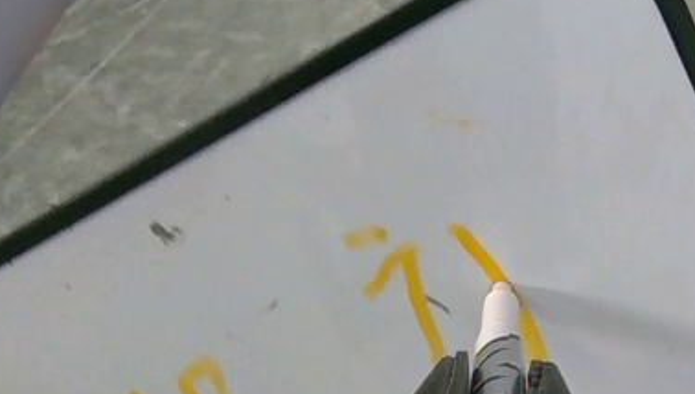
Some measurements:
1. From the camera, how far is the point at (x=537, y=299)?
Around 175 mm.
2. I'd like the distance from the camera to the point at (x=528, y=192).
Close to 166 mm.
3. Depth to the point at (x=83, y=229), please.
Roughly 187 mm.
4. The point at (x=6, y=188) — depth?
The camera is 714 mm from the point at (x=6, y=188).
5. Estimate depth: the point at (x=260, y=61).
About 632 mm.
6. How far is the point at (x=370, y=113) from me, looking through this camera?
167 mm, roughly.
